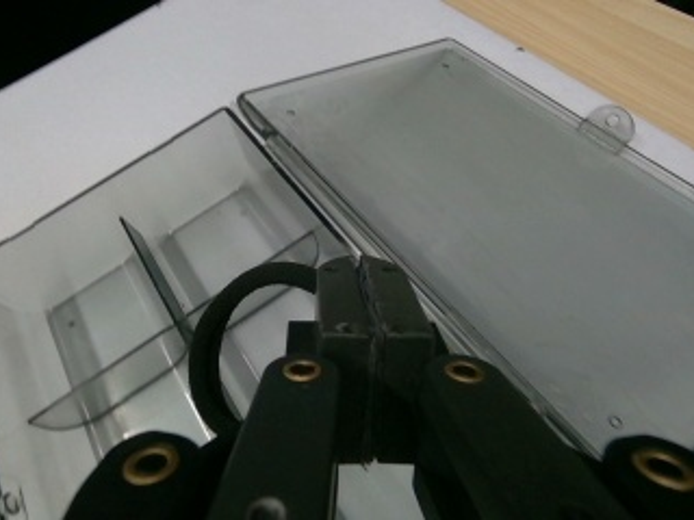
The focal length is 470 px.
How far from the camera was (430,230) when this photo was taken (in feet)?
0.645

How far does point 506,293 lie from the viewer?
7.07 inches

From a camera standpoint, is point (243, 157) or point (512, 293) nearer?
point (512, 293)

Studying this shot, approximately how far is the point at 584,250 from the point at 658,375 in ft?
0.160

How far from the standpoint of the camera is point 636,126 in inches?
8.19

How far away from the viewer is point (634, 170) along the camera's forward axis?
198 millimetres

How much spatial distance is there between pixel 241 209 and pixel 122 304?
6.8 cm

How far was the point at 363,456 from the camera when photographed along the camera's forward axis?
82mm

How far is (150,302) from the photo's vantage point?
0.198 m

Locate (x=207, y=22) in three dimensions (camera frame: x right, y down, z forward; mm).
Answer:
(-91, -154, 298)

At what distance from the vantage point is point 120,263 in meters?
0.209

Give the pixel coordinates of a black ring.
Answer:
[222,326]

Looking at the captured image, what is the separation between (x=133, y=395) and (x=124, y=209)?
0.076 metres

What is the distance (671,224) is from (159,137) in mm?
239

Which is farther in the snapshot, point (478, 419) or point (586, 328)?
point (586, 328)

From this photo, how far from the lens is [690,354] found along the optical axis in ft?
0.531

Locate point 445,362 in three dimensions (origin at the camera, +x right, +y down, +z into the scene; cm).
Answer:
(1.5, 1.6, 7.6)

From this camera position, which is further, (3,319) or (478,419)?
(3,319)
